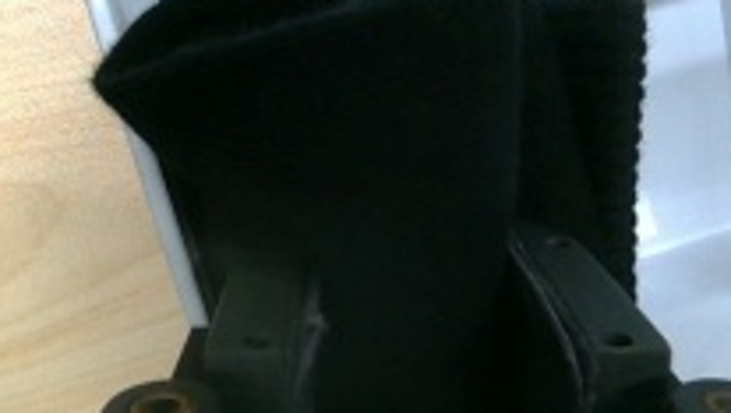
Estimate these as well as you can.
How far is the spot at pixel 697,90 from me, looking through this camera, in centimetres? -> about 18.4 cm
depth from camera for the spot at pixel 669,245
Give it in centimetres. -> about 19.1 cm
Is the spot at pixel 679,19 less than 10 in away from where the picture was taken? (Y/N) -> Y
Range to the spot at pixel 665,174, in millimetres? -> about 187 mm
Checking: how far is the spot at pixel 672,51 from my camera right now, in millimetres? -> about 181 mm
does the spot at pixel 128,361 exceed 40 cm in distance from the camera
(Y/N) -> N
